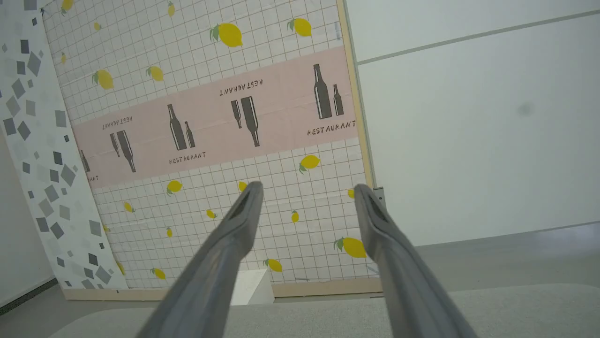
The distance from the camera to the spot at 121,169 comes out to 1033 millimeters.
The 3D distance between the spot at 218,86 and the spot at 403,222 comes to 940 millimeters.
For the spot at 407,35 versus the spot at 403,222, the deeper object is the spot at 403,222.
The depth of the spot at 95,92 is 986 millimeters.
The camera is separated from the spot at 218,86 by 876 millimeters.
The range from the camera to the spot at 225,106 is 885 millimeters.
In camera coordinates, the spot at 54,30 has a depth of 974 millimeters.
